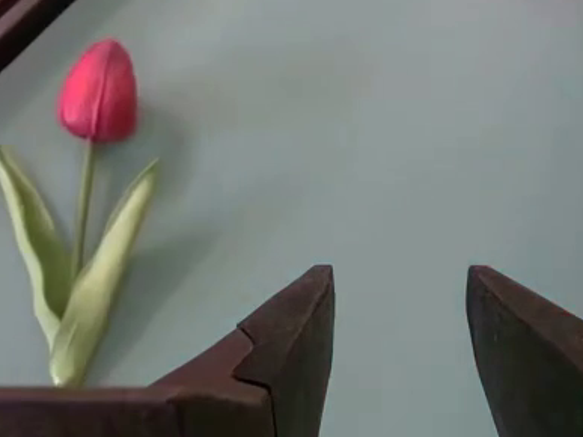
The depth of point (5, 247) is 23 centimeters.
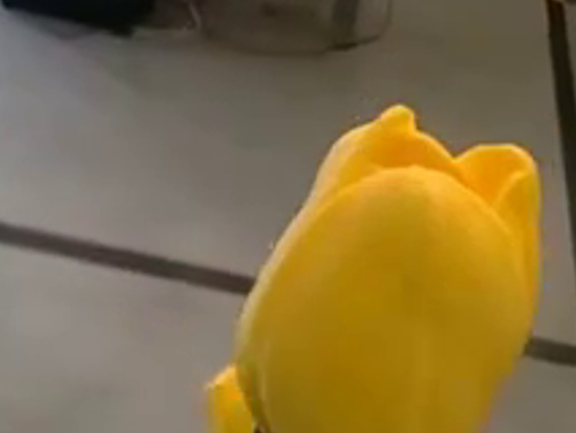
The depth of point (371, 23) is 329 centimeters.
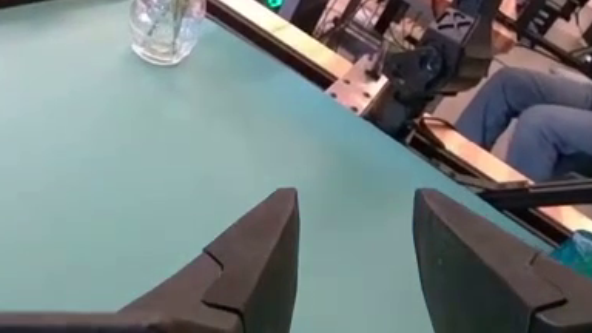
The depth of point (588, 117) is 169 centimeters.
